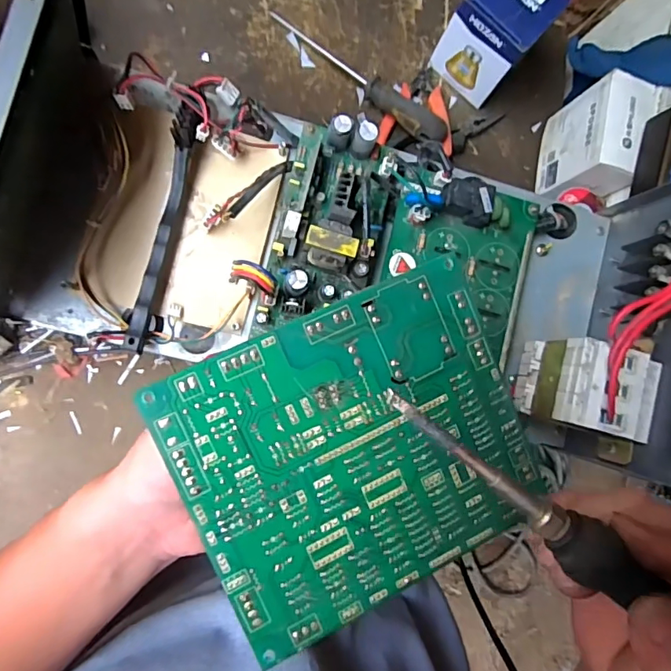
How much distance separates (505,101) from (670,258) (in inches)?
13.74

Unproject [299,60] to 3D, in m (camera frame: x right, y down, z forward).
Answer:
(-0.040, -0.304, 0.547)

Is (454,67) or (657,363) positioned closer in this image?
(657,363)

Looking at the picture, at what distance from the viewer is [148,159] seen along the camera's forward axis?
0.342m

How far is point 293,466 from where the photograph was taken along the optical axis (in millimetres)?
196

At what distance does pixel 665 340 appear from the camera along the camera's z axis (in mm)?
329

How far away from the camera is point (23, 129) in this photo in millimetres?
235

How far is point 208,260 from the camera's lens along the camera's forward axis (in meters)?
0.347

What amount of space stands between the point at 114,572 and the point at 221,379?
0.108 metres

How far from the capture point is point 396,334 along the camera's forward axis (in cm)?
20.9

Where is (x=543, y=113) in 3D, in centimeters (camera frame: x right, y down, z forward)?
(25.4, -27.1, 60.4)

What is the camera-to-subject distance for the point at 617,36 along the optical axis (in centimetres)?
57.9

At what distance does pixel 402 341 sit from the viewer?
0.210 metres

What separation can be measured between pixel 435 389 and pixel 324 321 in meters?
0.058

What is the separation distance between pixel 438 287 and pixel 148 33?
0.493m

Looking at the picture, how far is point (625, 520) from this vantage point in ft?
0.571

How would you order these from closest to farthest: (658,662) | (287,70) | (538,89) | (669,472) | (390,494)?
(658,662) < (390,494) < (669,472) < (287,70) < (538,89)

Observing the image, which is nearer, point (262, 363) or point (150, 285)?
point (262, 363)

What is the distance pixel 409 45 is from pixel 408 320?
0.494m

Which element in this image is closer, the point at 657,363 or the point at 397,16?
the point at 657,363

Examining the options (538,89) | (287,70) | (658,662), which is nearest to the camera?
(658,662)

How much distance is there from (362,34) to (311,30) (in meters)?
0.059

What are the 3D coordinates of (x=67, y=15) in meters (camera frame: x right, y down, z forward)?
(-0.139, -0.167, 0.256)
